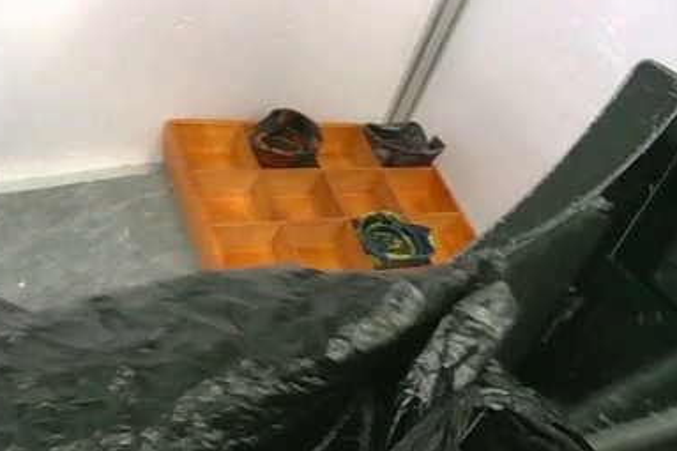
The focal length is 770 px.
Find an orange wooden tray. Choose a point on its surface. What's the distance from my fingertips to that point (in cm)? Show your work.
Where the fingertips would meet: pixel (387, 395), depth ≈ 14.9 cm
Orange wooden tray: pixel (267, 216), depth ≈ 89.8 cm
Ahead = object depth - fingertip depth = 89.8 - 14.9 = 74.9 cm
Right of the fingertips ≈ -15.0 cm
Down from the fingertips ≈ -11.6 cm
Total distance = √(ahead² + right² + down²) = √(74.9² + (-15.0)² + (-11.6)²) = 77.3 cm
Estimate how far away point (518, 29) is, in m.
0.934
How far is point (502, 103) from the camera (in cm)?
98.0
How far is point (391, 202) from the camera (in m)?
0.978
